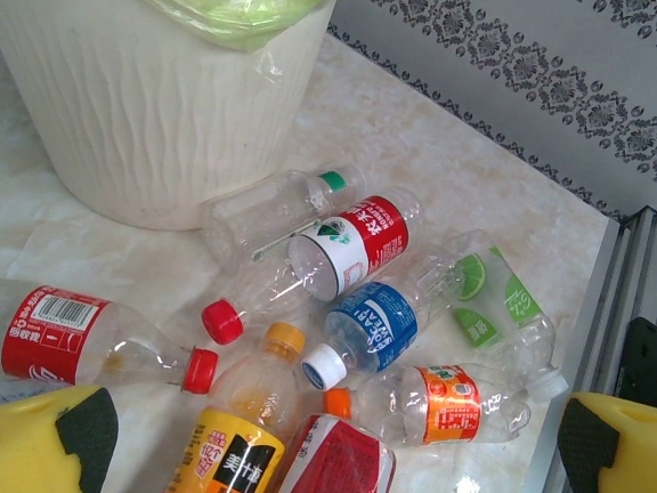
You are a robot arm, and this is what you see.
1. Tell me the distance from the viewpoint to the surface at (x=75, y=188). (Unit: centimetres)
About 37.9 centimetres.
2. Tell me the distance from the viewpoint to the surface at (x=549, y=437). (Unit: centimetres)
Looks like 38.7 centimetres.
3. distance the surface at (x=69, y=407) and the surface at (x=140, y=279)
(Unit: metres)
About 0.312 metres.
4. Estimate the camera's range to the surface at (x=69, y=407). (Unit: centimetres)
Its depth is about 8.0 centimetres.
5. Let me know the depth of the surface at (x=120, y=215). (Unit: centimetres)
About 38.4 centimetres.
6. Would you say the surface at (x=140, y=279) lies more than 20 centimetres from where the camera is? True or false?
True
